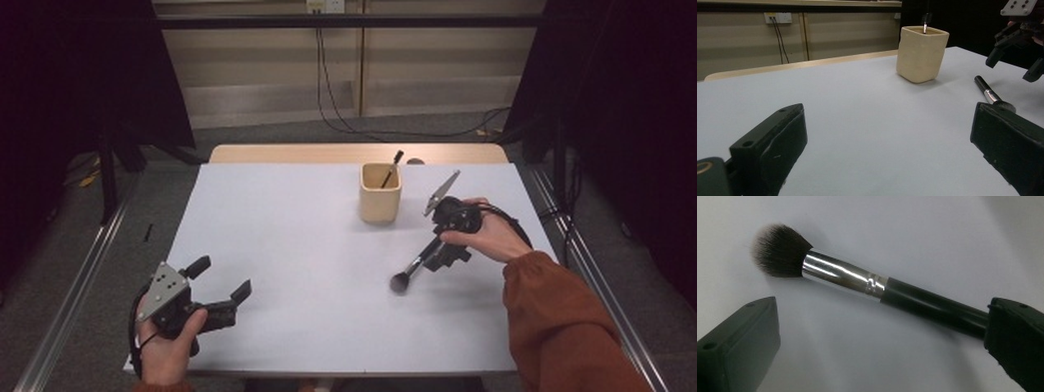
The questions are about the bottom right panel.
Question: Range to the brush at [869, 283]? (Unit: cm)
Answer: Roughly 13.6 cm.

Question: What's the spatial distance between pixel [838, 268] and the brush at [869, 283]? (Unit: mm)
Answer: 21 mm or so.

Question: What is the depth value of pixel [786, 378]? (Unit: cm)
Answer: Depth: 15.3 cm.

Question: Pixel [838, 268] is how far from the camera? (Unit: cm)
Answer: Maybe 13.6 cm.

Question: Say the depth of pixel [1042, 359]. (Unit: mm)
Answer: 70 mm, roughly.

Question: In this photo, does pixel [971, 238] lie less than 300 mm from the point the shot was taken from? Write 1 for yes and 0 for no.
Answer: 1

